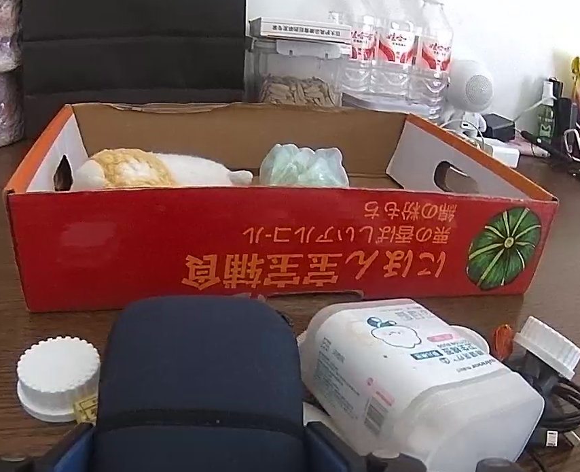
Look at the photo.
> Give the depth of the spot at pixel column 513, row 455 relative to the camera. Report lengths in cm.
17.2 centimeters.
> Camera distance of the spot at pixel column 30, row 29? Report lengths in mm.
489 millimeters or so.
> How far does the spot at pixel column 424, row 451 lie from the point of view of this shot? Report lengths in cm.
Roughly 14.9 centimeters from the viewpoint.
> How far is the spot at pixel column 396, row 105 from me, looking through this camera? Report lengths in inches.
Roughly 24.4 inches.
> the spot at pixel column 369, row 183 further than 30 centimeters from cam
Yes
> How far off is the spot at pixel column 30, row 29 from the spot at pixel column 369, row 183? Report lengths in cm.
About 40.8 centimeters.
